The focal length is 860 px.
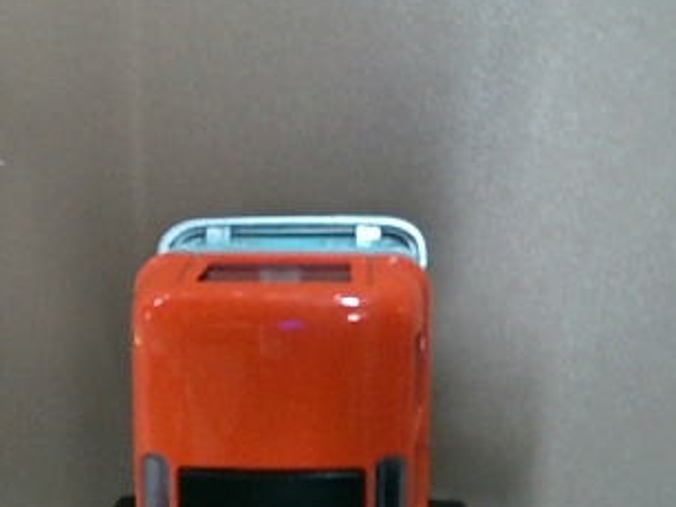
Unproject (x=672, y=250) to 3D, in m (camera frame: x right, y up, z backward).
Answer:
(0.067, 0.001, -0.170)

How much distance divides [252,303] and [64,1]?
82 mm

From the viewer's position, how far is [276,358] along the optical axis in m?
0.122

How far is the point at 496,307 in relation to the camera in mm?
172

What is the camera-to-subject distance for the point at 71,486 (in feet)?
0.584

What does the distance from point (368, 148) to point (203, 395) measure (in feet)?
0.217

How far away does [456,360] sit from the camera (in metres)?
0.173

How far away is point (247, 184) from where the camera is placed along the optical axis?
0.556 ft

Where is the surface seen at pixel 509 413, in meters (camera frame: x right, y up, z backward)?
(0.035, -0.033, -0.175)

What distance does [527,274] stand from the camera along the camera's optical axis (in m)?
0.171

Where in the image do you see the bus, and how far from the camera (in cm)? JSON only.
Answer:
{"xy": [285, 459], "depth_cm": 12.4}

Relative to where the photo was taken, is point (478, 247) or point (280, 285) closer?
point (280, 285)

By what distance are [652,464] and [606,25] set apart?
0.294ft

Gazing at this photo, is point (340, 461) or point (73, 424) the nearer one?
point (340, 461)

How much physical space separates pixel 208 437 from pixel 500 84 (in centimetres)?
8.9

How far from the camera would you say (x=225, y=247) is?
0.133m

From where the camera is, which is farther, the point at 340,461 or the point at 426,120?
the point at 426,120

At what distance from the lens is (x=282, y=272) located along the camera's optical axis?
0.416 feet
